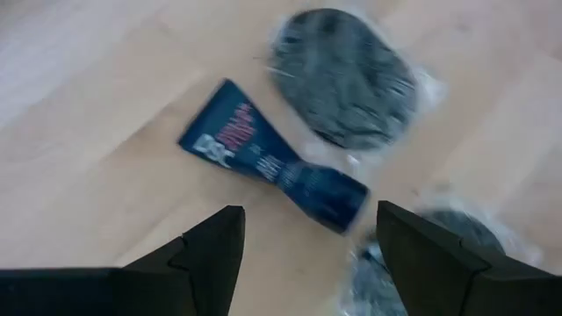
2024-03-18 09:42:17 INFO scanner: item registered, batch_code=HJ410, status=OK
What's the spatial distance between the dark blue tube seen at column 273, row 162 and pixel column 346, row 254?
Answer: ~0.069 m
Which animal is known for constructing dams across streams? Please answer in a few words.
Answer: The beaver
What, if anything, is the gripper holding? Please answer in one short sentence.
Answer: The gripper is not holding anything.
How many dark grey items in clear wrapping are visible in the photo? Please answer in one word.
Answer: Two
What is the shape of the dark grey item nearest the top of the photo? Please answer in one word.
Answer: Oval
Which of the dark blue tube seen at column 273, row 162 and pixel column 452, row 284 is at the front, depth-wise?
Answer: Pixel column 452, row 284
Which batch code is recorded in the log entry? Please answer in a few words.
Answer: Batch code HJ410
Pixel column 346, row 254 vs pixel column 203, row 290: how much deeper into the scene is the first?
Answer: ~0.092 m
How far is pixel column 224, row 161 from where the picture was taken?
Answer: ~0.139 m
